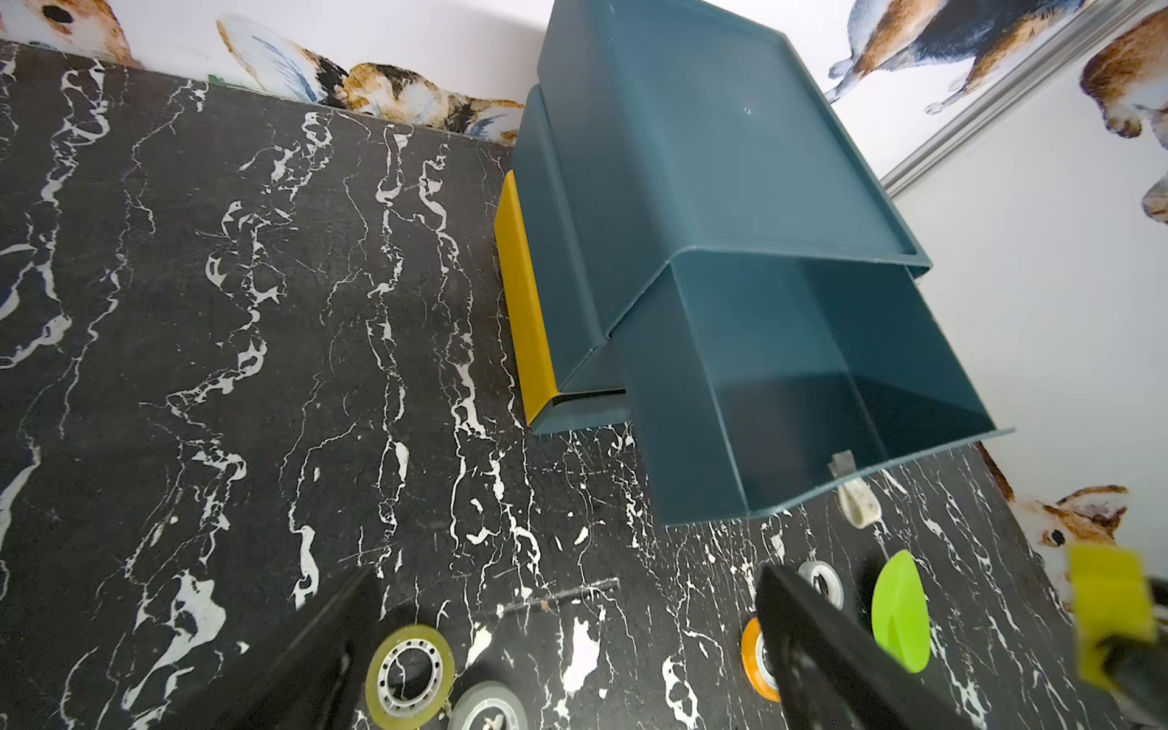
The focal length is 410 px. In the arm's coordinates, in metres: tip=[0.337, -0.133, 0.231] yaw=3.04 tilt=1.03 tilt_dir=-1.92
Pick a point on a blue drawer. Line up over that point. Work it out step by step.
Blue drawer: pixel (790, 378)
Where the gripper would land: (447, 596)
Error right in the picture ≈ 0.174 m
Error up in the picture ≈ 0.111 m
Picture right, in the arm's axes = (cos(yaw), sin(yaw)) = (cos(3.04), sin(3.04)) = (-0.995, 0.101)
Picture up, in the arm's axes = (-sin(yaw), cos(yaw)) = (-0.101, -0.995)
Move = error right × picture right + error up × picture up = 0.174 × (-0.995, 0.101) + 0.111 × (-0.101, -0.995) = (-0.184, -0.093) m
New position = tip + move = (0.337, -0.133) + (-0.184, -0.093) = (0.153, -0.226) m
Distance to move = √((-0.184)² + (-0.093)²) = 0.206 m
Lined up before the move (within 0.02 m)? 0.206 ≥ 0.02, so no
